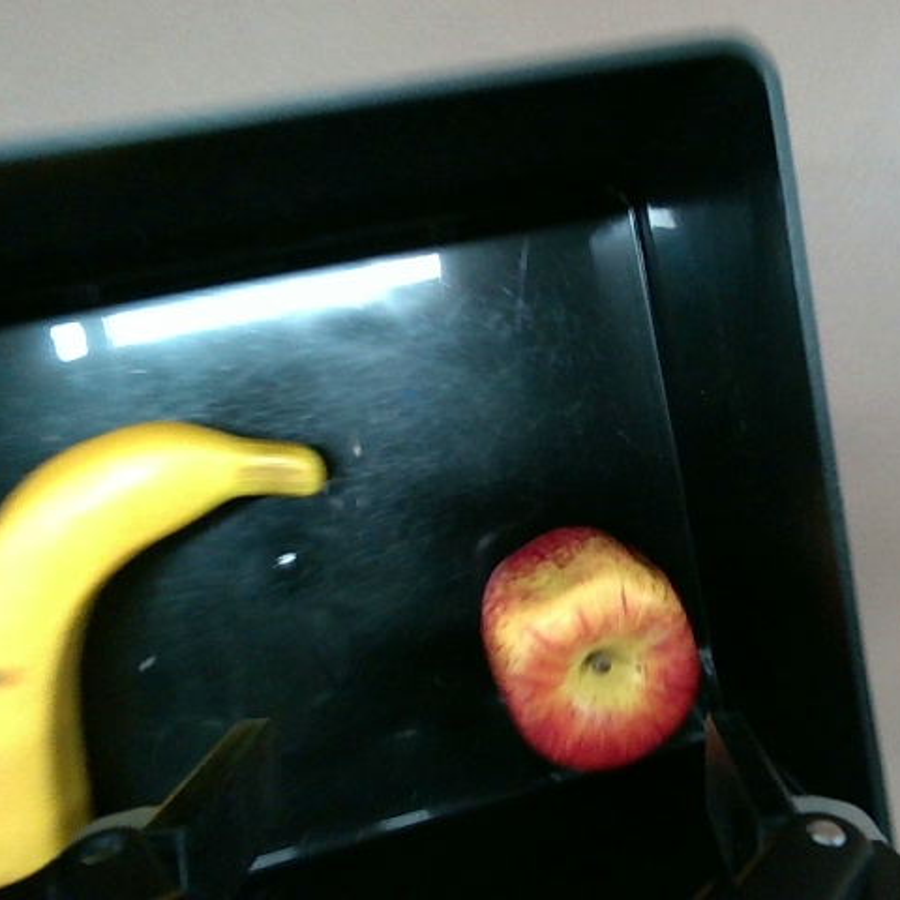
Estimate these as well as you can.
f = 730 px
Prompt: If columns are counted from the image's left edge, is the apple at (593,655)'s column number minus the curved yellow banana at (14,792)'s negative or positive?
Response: Positive

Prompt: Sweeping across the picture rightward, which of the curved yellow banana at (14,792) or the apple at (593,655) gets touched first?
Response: The curved yellow banana

